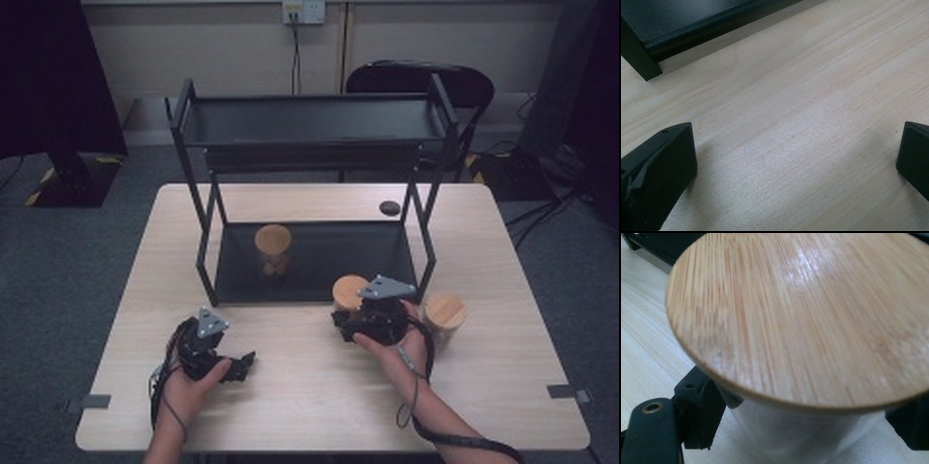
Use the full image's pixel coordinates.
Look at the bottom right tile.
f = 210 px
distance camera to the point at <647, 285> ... 202 millimetres.
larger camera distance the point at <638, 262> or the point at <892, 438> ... The point at <638, 262>.
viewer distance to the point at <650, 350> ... 156 millimetres.
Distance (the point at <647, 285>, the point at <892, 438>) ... 235 millimetres.
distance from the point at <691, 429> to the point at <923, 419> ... 76 millimetres.
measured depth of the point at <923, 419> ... 65 millimetres.
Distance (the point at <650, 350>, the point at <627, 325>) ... 38 millimetres.
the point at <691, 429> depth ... 70 millimetres.
